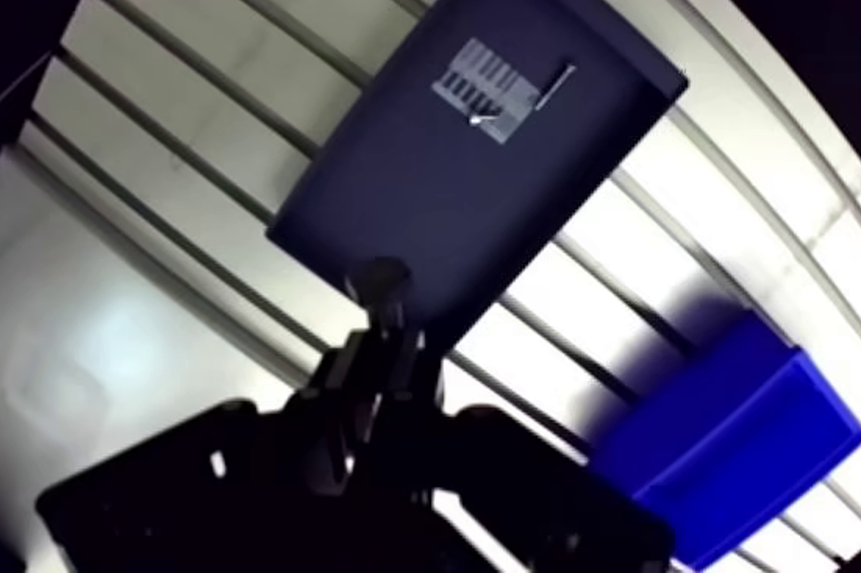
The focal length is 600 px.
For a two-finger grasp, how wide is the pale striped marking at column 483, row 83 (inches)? That'd be about 1.4 inches.
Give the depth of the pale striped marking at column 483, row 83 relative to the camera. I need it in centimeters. It's 30.6 centimeters away.
